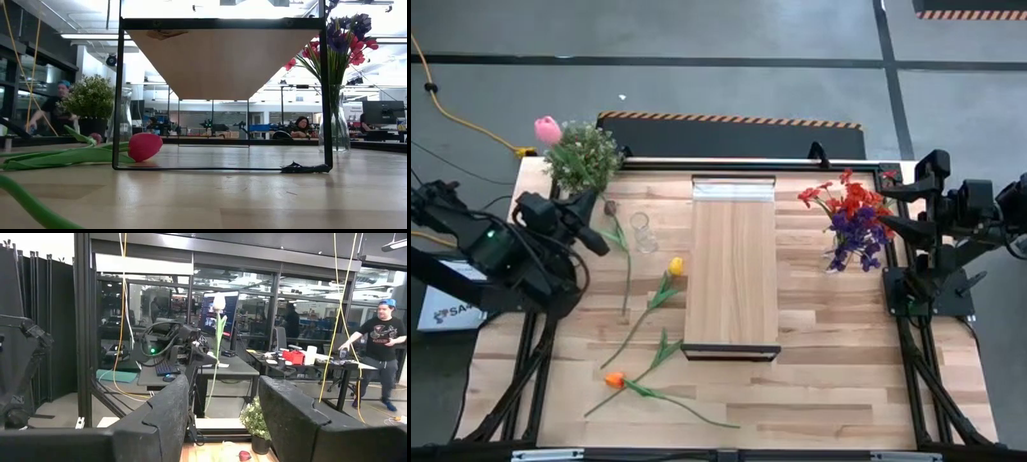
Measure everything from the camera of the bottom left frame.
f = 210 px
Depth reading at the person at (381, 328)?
9.3 feet
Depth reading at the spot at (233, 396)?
10.7 feet
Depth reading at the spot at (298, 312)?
12.2 feet
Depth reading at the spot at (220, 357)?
5.5 feet
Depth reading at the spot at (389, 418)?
9.5 feet
